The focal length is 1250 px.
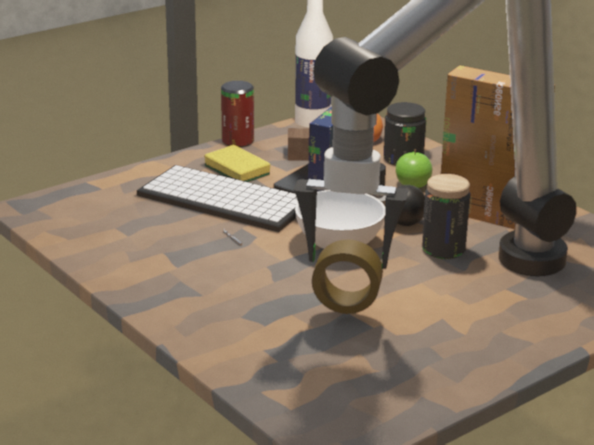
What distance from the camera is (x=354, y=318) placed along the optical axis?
1.93m

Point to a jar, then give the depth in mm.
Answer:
[404,131], 2400 mm

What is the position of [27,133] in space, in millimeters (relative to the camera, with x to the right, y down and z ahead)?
(-978, -325, 4532)

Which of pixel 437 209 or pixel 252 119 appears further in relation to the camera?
pixel 252 119

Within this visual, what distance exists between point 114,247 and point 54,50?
11.075ft

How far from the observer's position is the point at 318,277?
6.196ft

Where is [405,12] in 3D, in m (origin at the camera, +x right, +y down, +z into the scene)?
(0.153, -0.297, 1.763)

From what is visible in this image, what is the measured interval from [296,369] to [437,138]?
9.261ft

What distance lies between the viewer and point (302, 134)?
2.45 meters

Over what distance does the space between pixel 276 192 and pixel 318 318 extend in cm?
42.0

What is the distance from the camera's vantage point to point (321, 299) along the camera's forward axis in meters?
1.90

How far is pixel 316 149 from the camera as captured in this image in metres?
2.18

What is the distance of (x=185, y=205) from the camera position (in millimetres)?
2261

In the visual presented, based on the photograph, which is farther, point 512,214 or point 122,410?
point 122,410

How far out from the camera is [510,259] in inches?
81.14

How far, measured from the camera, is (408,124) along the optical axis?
239.6 cm

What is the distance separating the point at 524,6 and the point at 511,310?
47.1 centimetres

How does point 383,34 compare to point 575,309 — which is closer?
point 383,34

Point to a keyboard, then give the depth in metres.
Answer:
(223, 197), 2.274 metres
